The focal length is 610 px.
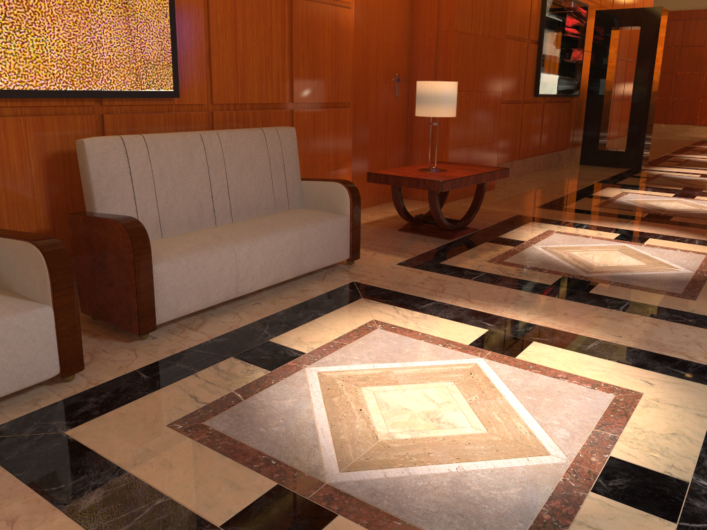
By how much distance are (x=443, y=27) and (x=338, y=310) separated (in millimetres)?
4005

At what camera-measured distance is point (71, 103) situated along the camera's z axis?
3.26 meters

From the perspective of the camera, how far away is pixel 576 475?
1.98m

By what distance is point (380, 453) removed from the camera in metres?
2.08

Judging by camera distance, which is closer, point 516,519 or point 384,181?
point 516,519

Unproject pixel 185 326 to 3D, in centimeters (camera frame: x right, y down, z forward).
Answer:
(-86, 44, 314)

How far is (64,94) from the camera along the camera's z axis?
3159 millimetres

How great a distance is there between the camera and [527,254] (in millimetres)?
4654

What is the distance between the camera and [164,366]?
2698mm

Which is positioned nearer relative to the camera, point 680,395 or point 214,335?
point 680,395

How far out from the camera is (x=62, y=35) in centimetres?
311

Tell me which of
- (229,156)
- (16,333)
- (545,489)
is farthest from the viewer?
(229,156)

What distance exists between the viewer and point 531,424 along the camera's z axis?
228cm

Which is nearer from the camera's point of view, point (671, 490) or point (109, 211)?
point (671, 490)

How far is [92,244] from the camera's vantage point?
2994mm

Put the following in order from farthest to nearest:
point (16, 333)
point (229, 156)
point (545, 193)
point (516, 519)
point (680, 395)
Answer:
point (545, 193) > point (229, 156) > point (680, 395) > point (16, 333) > point (516, 519)

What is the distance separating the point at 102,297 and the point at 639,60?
30.5 ft

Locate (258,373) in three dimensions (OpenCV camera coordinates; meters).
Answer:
(-0.41, 0.57, 2.64)

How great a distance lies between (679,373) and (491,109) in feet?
16.5

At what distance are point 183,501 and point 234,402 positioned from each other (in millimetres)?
592

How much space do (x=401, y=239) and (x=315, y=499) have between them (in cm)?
335

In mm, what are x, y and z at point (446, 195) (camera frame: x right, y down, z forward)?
(864, -418, 5693)

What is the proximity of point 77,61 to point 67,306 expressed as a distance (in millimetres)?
1442
